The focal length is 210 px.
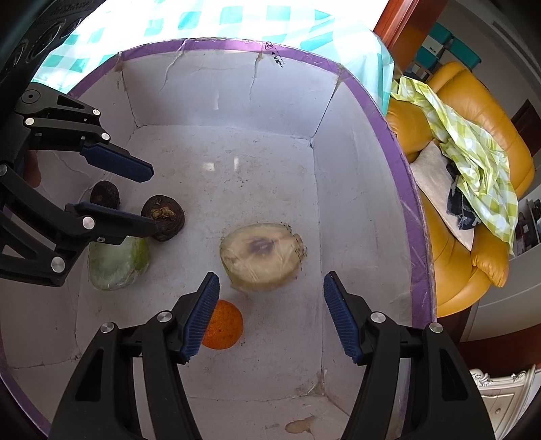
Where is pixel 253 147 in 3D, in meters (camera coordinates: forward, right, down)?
(0.233, -0.022, -0.090)

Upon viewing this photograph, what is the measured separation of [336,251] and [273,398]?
143mm

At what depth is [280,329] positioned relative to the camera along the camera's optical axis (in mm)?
162

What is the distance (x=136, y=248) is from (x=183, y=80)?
0.184 m

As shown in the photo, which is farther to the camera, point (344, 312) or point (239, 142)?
point (239, 142)

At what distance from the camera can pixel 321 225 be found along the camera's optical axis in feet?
0.681

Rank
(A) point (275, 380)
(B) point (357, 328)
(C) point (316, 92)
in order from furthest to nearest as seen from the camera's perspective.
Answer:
(C) point (316, 92)
(A) point (275, 380)
(B) point (357, 328)

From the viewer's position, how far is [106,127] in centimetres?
15.3

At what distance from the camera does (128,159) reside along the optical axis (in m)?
0.114

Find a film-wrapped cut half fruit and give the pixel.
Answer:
(262, 259)

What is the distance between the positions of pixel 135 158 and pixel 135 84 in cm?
13.4

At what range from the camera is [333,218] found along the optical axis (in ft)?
0.609

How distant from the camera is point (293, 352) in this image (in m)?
0.155

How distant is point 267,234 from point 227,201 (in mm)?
68

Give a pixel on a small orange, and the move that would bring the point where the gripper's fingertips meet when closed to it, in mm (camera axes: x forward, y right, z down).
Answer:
[222, 325], offset (-6, -33, 29)

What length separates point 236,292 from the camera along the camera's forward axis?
168 millimetres

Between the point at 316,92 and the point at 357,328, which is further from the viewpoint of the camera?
the point at 316,92

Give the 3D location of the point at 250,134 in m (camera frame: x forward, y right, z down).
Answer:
(0.240, -0.026, -0.112)

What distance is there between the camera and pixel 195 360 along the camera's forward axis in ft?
0.447
